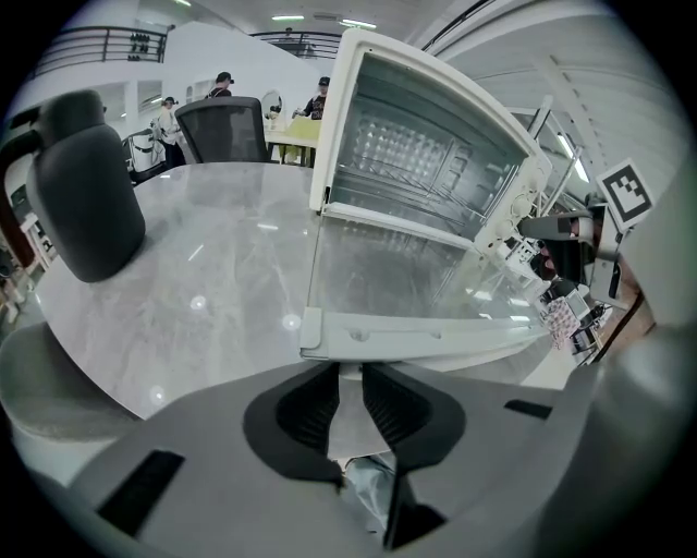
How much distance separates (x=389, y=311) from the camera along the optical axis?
169mm

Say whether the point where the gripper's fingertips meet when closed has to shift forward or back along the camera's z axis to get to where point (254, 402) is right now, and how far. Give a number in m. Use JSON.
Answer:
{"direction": "back", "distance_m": 0.058}

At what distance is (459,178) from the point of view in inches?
13.37

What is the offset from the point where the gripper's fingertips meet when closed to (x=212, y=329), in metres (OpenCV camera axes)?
(-0.121, -0.011, 0.001)

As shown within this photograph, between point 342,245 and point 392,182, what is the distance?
0.331 metres

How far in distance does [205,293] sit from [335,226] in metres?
0.203

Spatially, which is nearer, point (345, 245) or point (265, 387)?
point (265, 387)

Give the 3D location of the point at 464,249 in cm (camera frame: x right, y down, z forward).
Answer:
(25.2, -6.6, 31.6)

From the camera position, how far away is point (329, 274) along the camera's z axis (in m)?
0.185

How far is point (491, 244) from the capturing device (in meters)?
0.293

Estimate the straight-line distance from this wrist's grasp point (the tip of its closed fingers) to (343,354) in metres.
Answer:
0.023

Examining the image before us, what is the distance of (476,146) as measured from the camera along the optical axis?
0.270 meters

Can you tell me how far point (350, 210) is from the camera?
0.812 feet

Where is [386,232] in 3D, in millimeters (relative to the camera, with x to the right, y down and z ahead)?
(65, -83, 285)

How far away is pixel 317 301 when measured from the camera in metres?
0.157

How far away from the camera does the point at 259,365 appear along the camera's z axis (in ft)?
0.345

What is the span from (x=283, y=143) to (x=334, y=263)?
5.124ft

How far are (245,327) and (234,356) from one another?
0.026 metres

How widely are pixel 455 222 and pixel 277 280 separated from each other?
412mm

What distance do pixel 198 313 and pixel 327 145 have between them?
232 mm

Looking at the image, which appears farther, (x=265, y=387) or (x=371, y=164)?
(x=371, y=164)

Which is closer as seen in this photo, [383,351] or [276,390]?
[276,390]

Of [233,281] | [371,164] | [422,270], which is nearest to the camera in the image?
[233,281]

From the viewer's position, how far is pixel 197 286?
0.430 feet

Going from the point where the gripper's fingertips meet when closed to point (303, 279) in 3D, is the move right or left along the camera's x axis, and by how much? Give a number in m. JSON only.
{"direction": "left", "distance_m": 0.057}

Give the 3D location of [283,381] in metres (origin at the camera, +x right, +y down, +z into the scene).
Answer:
(-0.032, 0.051, 0.070)

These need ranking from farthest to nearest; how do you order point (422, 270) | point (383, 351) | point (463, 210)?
1. point (463, 210)
2. point (422, 270)
3. point (383, 351)
